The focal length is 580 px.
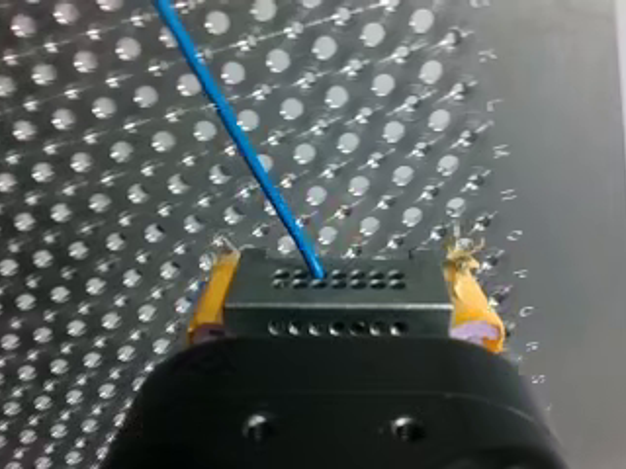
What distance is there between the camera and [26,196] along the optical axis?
28.4cm

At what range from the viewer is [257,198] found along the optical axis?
0.271 meters

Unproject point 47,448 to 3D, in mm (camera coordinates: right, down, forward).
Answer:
(-153, 124, 346)

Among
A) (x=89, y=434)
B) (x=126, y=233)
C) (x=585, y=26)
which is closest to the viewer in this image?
(x=585, y=26)

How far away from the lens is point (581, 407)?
29.7cm

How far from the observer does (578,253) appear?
0.265 meters

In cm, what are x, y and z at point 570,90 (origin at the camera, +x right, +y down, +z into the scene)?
(10.6, -5.9, 23.8)

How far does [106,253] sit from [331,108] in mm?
132

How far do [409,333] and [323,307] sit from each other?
17 mm

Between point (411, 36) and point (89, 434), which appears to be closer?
point (411, 36)

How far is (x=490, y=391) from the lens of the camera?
78 mm

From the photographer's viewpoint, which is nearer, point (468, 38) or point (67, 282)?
point (468, 38)

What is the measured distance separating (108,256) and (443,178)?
165 mm

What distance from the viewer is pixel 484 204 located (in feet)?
0.856

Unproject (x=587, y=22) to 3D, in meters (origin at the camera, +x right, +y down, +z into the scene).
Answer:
(0.108, -0.083, 0.228)

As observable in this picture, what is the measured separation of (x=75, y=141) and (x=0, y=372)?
0.474 feet

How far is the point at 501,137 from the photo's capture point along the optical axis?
0.249m

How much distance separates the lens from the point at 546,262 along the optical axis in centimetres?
26.9

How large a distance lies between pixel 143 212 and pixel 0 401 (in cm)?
15.1

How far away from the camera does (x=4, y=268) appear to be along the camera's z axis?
0.303 metres

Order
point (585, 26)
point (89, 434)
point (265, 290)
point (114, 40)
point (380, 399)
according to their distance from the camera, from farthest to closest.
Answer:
1. point (89, 434)
2. point (114, 40)
3. point (585, 26)
4. point (265, 290)
5. point (380, 399)

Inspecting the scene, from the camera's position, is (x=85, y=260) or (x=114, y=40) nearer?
(x=114, y=40)

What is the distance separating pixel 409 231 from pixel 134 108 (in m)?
0.135
